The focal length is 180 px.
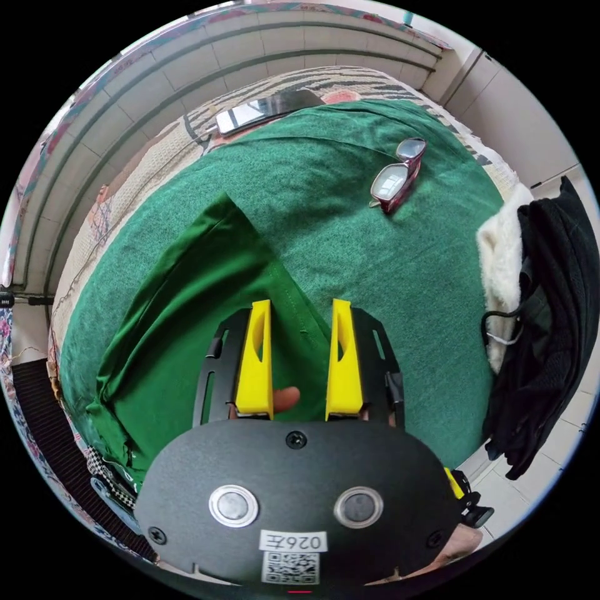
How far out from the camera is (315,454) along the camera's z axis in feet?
0.14

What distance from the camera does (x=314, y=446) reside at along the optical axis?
44 mm

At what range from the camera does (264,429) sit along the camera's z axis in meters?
0.05

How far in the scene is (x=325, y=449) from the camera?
4.3 centimetres
